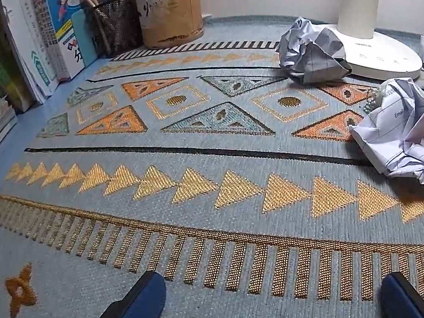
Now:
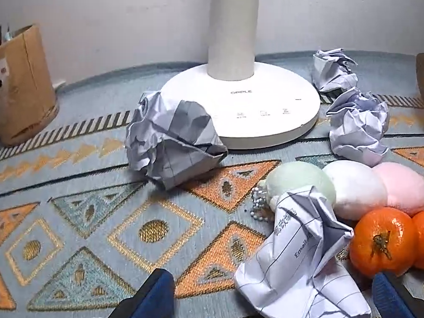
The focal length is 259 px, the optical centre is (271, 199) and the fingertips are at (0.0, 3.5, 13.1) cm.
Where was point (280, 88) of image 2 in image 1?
[392, 49]
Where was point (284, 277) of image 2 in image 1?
[385, 127]
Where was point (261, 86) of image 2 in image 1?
[378, 45]
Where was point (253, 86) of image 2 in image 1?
[372, 43]
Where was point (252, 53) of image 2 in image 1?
[374, 23]
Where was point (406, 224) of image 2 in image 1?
out of view
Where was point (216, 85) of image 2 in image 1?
[343, 37]
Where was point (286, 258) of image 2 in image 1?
[389, 113]
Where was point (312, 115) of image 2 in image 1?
[415, 69]
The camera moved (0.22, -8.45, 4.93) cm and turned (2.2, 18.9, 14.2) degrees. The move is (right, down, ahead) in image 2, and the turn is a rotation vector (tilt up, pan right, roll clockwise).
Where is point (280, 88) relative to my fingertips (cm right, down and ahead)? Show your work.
In image 1: (392, 49)
Lens distortion: too large to triangulate
Depth ~ 24.0 cm
Right of the camera ~ 0.8 cm
Down from the camera ~ -10.9 cm
Offset = (right, down, depth) - fingertips = (0.8, -10.9, 24.0) - (0.0, 3.5, 13.1) = (0.8, -14.4, 10.9) cm
Between the fingers? no
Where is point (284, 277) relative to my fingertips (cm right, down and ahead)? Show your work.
In image 1: (385, 127)
Lens distortion: too large to triangulate
Depth ~ 11.2 cm
Right of the camera = (x - centre x) * depth / focal length = (284 - 271) * 11.2 / 259 = 0.6 cm
Down from the camera = (y - centre y) * depth / focal length = (277 - 199) * 11.2 / 259 = 3.4 cm
Offset = (right, down, depth) - fingertips = (0.6, 3.4, 11.2) - (0.0, 3.5, 13.1) = (0.6, -0.1, -1.9) cm
Between the fingers? yes
